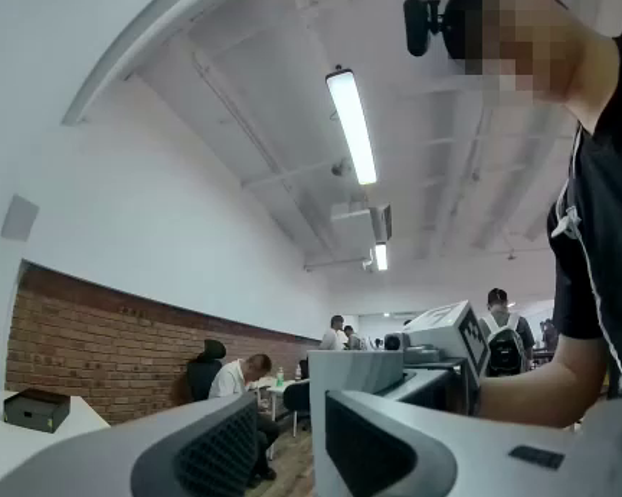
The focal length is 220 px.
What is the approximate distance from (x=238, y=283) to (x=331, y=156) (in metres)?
1.78

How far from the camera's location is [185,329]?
1.58m

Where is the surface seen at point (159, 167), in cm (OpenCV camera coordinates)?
(-116.3, -68.2, 148.2)

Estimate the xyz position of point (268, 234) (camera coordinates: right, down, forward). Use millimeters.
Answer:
(-590, -210, 3030)

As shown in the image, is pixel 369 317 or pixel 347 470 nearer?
pixel 347 470

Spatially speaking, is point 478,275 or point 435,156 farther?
point 478,275

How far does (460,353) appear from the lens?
154mm

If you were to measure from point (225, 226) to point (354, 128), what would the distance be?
1.51 m

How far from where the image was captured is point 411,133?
2.28 m

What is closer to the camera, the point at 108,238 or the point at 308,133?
the point at 108,238

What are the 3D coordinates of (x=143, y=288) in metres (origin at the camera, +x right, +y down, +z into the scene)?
(-1.123, 0.229, 1.204)

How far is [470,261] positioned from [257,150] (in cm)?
495.8

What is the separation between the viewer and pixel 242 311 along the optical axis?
7.193 ft

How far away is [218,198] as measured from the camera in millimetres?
2126

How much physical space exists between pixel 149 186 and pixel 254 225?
143.0cm

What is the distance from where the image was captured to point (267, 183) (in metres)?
2.65

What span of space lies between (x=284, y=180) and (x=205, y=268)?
4.797 ft

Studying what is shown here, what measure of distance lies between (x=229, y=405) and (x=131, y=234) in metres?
1.61

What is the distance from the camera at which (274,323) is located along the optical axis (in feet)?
9.12

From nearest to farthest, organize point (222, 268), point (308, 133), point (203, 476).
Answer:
point (203, 476) → point (222, 268) → point (308, 133)

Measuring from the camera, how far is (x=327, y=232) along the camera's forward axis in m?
3.87

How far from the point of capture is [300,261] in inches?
157.41

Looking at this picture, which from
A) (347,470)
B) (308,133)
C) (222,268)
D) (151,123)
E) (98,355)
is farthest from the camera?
(308,133)
